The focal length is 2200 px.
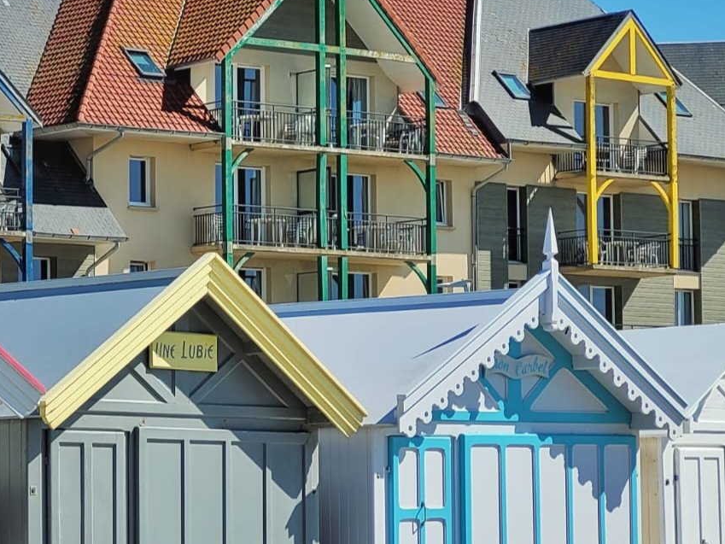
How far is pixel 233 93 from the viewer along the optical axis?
4764cm

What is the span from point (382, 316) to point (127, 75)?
912 inches

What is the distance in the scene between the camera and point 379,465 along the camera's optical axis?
2232 cm

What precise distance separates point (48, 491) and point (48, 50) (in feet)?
100

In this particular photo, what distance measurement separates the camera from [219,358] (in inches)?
827

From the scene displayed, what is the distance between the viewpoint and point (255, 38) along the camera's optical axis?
155 ft

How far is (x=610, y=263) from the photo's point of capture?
2166 inches

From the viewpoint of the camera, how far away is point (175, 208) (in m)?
47.7

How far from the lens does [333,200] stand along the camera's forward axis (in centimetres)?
5038

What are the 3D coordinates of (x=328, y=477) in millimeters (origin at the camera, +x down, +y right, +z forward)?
(2138, -355, 22842)

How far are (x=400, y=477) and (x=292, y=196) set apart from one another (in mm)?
27782

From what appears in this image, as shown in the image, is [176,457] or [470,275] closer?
[176,457]

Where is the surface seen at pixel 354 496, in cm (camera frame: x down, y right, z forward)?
(229, -8, 2243)

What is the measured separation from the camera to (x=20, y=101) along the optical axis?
43.1 m

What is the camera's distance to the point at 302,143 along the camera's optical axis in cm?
4858

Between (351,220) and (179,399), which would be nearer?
(179,399)

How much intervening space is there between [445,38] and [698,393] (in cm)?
3060

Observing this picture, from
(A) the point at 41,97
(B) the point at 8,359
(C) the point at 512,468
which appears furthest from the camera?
(A) the point at 41,97

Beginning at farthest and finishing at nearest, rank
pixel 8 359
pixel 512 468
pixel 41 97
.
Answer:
pixel 41 97 > pixel 512 468 > pixel 8 359

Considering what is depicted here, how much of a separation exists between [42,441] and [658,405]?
7.63 m

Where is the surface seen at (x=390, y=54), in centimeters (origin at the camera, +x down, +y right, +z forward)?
(-491, 64, 4952)

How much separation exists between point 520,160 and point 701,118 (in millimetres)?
7319

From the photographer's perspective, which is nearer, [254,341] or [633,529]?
[254,341]
